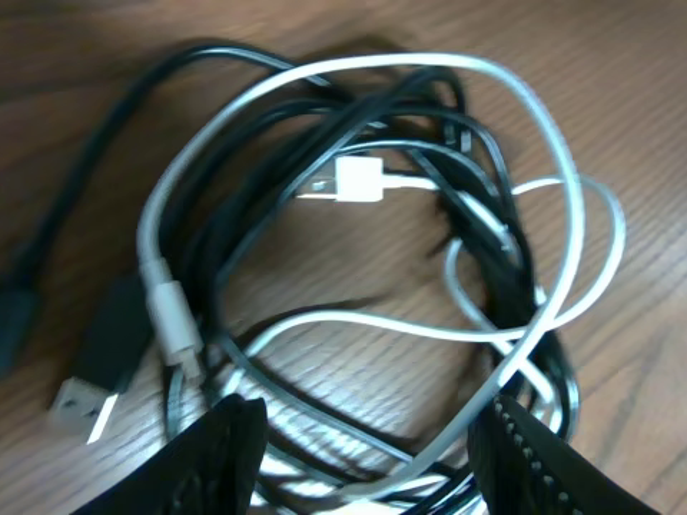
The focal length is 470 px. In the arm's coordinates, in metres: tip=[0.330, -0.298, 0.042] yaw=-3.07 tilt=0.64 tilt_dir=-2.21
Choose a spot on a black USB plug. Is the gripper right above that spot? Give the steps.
Black USB plug: pixel (119, 334)
Where the gripper would land: (293, 371)
Offset right in the image ≈ -0.047 m
Offset up in the image ≈ 0.014 m
Image right, in the arm's axes = (cos(yaw), sin(yaw)) = (cos(-3.07), sin(-3.07)) = (-0.997, -0.072)
Image up, in the arm's axes = (-sin(yaw), cos(yaw)) = (0.072, -0.997)
Move = offset right × image right + offset up × image up = -0.047 × (-0.997, -0.072) + 0.014 × (0.072, -0.997) = (0.048, -0.011) m
New position = tip + move = (0.330, -0.298) + (0.048, -0.011) = (0.378, -0.309) m
Distance to move = √(0.048² + (-0.011)²) = 0.049 m
Lined up (within 0.02 m)? 0.049 ≥ 0.02, so no
